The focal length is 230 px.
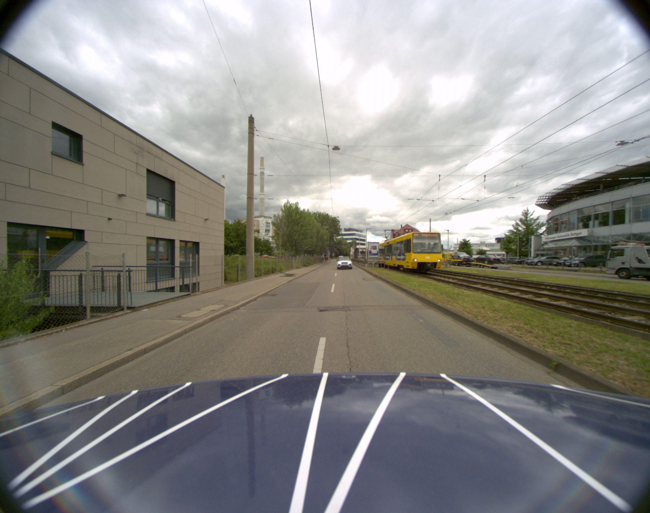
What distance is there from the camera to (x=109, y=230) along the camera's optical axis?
9545mm

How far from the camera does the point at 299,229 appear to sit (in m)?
33.4

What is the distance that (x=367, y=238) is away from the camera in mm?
29756

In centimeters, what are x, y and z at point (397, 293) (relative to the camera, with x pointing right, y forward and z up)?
(322, 1034, -158)

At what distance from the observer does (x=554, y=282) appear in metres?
13.8

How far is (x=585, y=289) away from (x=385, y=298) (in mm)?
10267

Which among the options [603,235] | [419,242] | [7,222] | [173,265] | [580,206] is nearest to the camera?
[7,222]

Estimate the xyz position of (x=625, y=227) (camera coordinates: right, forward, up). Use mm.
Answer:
(37201, 28410, 3978)

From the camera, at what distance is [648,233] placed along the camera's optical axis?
86.4 ft

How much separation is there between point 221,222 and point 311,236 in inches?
890

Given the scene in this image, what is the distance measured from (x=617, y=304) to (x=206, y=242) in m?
20.7

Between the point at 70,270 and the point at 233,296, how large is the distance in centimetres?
555

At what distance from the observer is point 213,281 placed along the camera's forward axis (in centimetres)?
1754

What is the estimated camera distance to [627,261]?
16784mm

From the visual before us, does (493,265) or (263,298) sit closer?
(263,298)

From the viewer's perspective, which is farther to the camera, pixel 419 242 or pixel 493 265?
pixel 493 265

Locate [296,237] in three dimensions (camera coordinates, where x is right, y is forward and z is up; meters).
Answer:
(-4.30, 33.04, 3.13)

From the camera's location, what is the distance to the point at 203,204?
53.3ft

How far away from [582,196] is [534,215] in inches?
666

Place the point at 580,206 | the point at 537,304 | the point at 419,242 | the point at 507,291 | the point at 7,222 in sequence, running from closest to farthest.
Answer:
1. the point at 7,222
2. the point at 537,304
3. the point at 507,291
4. the point at 419,242
5. the point at 580,206

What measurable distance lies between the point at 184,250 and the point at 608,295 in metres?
21.9

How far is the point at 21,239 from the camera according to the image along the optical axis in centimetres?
932

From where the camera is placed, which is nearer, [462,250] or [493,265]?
[493,265]
